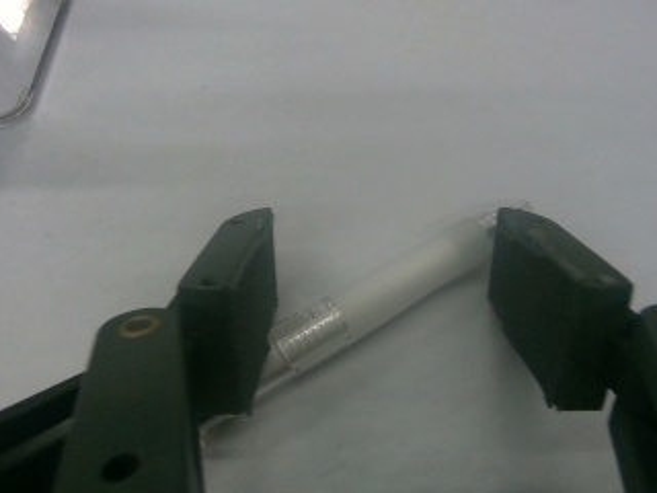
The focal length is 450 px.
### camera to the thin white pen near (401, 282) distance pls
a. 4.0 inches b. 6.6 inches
a.

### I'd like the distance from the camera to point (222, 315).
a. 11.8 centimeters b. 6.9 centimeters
b.

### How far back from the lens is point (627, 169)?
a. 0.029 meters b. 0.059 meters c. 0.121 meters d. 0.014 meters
c.

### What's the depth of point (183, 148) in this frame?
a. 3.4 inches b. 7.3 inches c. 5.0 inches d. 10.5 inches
c.

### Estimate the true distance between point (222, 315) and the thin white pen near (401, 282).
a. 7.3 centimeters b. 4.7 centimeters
b.

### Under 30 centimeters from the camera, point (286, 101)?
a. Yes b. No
a.

